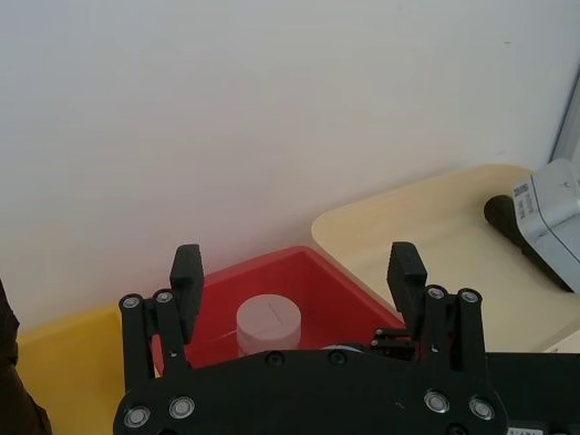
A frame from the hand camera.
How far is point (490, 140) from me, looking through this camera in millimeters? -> 671 mm
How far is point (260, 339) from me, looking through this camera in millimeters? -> 321 mm
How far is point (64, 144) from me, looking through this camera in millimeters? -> 315 mm
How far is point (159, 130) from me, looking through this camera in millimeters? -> 353 mm
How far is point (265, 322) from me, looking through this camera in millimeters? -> 335 mm
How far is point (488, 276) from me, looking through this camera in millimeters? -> 559 mm
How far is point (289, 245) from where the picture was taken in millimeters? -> 500 mm
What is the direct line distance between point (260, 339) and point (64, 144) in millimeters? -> 203 mm
